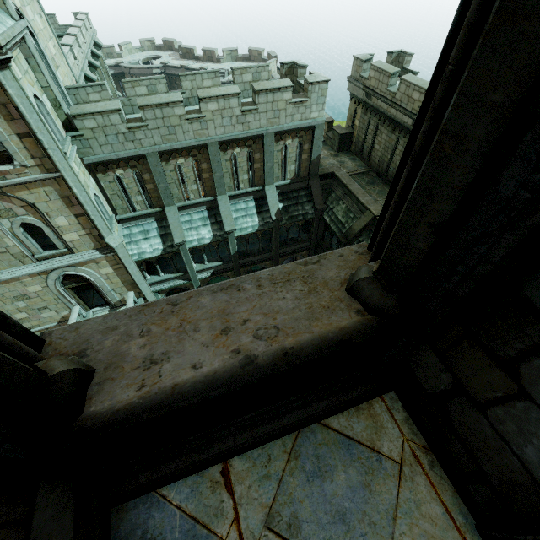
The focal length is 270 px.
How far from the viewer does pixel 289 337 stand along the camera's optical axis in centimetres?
138

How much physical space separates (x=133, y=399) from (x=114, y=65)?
5216 centimetres

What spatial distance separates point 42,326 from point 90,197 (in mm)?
9904

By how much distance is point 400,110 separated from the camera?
1580 centimetres

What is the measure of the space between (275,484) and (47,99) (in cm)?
1583

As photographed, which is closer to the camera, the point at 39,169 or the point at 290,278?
the point at 290,278

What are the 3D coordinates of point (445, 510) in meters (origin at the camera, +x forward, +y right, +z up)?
(1.63, 1.06, -1.45)

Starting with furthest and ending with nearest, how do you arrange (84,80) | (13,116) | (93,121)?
(84,80) → (93,121) → (13,116)

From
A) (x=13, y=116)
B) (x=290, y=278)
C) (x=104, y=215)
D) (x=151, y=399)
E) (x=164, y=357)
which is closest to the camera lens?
(x=151, y=399)

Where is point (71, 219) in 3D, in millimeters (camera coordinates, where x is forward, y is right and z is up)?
(12688, -9337, 2359)

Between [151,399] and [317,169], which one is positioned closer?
[151,399]

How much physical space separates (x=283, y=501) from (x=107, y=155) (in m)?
15.8

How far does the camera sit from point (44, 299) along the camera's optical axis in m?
15.2

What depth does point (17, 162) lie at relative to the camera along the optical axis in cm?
1034

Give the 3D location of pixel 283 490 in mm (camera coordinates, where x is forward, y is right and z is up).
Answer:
(1702, 88, -1391)

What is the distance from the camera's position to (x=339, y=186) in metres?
18.9

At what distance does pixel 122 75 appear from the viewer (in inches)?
1558

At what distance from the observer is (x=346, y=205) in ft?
59.3

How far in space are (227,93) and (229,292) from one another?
14442 millimetres

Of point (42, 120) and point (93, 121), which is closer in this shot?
point (42, 120)

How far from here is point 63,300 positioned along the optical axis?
1570 centimetres

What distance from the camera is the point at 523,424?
1151 millimetres

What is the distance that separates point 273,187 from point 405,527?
1764 centimetres
